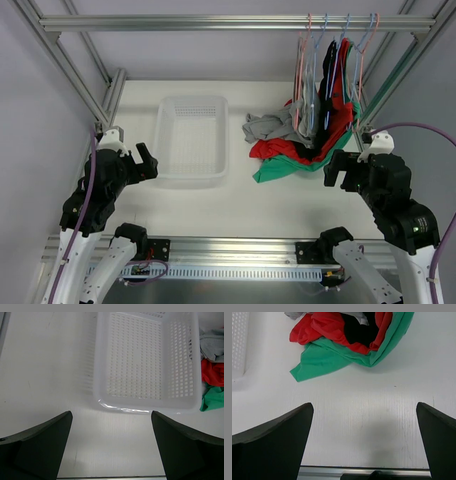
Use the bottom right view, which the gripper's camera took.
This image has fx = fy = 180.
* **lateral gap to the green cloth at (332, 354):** 3in to the left
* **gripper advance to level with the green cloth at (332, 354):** 9in
